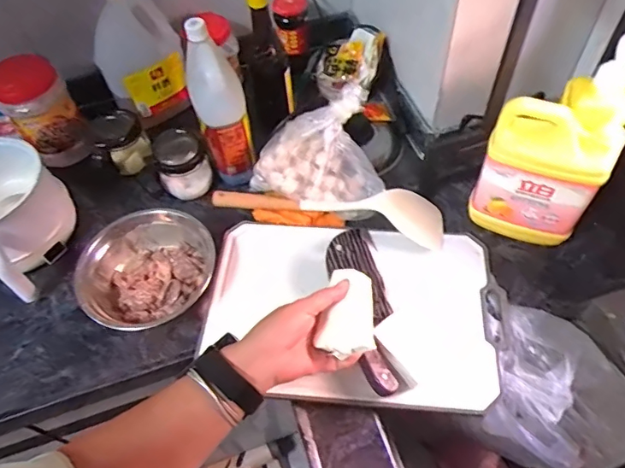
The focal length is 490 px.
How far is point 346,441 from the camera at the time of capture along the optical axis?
1.871ft

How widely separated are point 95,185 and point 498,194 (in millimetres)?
604

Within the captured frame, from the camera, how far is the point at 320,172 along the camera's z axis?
0.715m

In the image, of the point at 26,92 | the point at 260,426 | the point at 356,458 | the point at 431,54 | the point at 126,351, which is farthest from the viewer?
the point at 260,426

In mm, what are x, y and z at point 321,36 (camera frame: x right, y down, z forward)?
(16, -366, 900)

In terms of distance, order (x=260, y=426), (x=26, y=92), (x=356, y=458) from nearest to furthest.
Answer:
(x=356, y=458) < (x=26, y=92) < (x=260, y=426)

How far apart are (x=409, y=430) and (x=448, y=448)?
53 mm

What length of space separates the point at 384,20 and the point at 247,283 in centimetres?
59.9

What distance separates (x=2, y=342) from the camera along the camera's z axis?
651 mm

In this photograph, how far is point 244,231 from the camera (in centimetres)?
71.3

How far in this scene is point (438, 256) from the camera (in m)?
0.693

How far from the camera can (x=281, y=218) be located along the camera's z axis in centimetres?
72.6

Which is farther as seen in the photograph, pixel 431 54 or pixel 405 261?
pixel 431 54

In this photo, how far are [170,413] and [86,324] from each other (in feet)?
1.011

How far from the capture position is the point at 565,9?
2.177ft

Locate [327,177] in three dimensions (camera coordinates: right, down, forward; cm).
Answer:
(2.3, -8.5, 72.4)

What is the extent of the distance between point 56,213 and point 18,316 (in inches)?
5.78

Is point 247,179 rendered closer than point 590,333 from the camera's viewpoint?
No

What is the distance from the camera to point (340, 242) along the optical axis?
2.235 feet

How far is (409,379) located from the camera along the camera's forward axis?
0.574 metres

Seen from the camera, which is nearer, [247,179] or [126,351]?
[126,351]

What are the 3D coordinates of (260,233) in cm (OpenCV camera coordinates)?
(-7.6, -0.1, 71.7)

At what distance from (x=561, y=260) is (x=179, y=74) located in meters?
0.672
